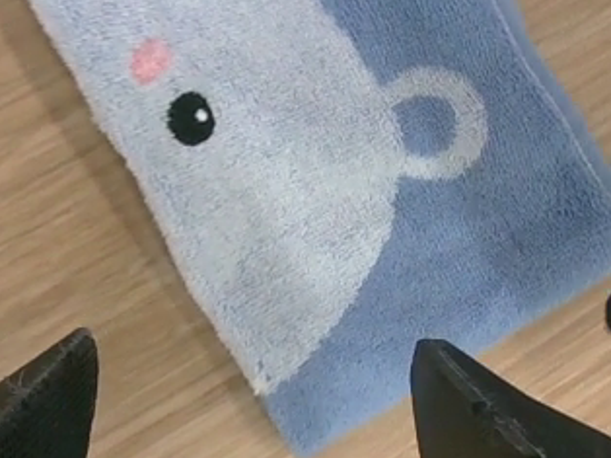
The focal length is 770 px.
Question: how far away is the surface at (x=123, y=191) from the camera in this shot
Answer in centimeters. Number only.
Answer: 22.3

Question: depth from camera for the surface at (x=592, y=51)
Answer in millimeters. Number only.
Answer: 264

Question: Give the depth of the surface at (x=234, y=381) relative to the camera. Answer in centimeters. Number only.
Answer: 23.2

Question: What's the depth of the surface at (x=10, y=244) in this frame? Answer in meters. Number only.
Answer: 0.215

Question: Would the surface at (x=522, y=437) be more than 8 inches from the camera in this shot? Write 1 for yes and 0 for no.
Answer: 0

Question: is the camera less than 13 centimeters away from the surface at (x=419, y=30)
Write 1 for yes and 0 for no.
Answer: 0

